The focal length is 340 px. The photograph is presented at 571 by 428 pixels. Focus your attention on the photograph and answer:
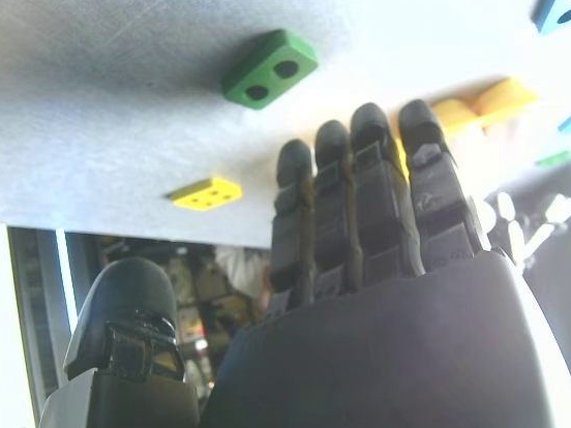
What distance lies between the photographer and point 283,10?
5.55 inches

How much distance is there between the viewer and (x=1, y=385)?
36.6cm

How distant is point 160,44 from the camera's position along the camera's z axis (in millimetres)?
143

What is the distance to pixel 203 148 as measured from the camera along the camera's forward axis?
0.228m

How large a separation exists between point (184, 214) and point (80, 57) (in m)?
0.201

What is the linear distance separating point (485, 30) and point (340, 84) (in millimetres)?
82

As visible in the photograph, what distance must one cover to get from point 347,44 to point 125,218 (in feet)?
0.746

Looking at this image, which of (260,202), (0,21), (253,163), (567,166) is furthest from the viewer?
(567,166)

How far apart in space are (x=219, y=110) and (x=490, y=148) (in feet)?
0.620

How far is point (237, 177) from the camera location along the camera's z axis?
28.3 cm

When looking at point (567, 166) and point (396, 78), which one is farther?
point (567, 166)

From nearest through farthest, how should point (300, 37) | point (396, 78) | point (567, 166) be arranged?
point (300, 37) → point (396, 78) → point (567, 166)

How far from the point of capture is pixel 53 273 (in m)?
0.431

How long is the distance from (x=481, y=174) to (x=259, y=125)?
0.165 meters

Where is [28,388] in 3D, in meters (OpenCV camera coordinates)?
(-0.280, 0.191, 0.381)

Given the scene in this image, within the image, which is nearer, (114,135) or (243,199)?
(114,135)

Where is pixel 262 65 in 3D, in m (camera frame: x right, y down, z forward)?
(-0.010, -0.064, 0.155)

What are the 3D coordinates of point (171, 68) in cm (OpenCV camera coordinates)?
(-4.8, -6.1, 15.7)

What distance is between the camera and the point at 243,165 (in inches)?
10.54

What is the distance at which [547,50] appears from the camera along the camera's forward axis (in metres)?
0.213

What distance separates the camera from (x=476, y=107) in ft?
0.790

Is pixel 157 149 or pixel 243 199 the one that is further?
pixel 243 199

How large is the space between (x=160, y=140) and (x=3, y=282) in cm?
33.3
